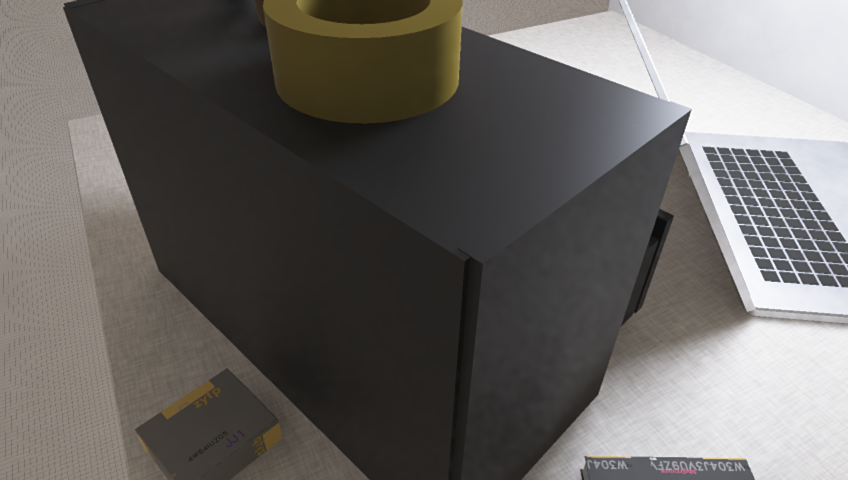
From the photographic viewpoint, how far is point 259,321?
0.48 m

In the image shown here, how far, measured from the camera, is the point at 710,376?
54.7 centimetres

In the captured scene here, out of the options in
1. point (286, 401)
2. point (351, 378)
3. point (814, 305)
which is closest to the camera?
point (351, 378)

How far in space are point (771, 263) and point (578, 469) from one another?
33.6 centimetres

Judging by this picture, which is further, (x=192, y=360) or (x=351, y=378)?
(x=192, y=360)

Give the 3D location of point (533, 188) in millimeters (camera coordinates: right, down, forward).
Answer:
(52, -25, 290)

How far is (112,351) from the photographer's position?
0.56 m

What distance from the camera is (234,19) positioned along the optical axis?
451 millimetres

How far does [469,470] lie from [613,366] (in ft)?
0.79

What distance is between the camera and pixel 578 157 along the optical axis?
0.31 metres

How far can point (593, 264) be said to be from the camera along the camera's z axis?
0.35 m

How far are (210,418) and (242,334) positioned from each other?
0.08 meters

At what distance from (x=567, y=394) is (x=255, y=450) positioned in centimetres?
24.3

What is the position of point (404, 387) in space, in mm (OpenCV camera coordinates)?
(-11, 84, 347)

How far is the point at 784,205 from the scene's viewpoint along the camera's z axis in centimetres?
72.4

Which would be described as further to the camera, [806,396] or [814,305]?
[814,305]

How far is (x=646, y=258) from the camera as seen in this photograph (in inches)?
20.64
